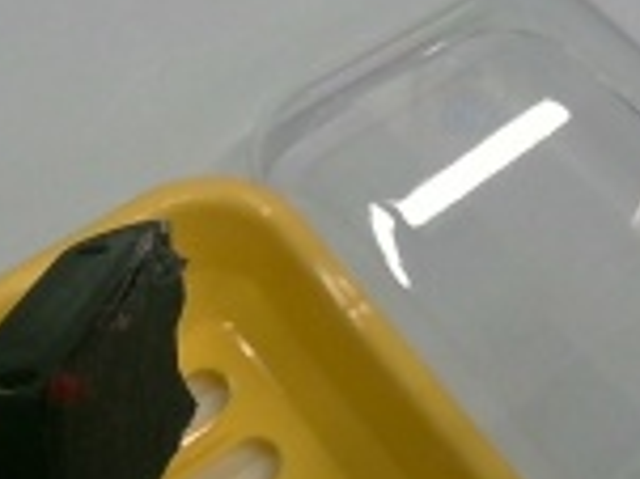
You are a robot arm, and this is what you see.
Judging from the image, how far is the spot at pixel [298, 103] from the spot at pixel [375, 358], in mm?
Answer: 87 millimeters
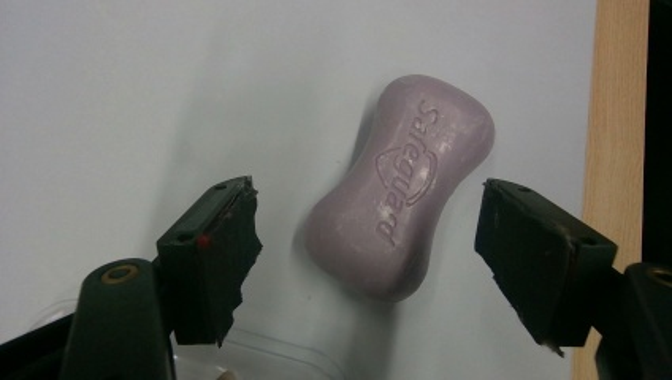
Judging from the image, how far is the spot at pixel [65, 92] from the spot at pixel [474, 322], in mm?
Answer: 230 millimeters
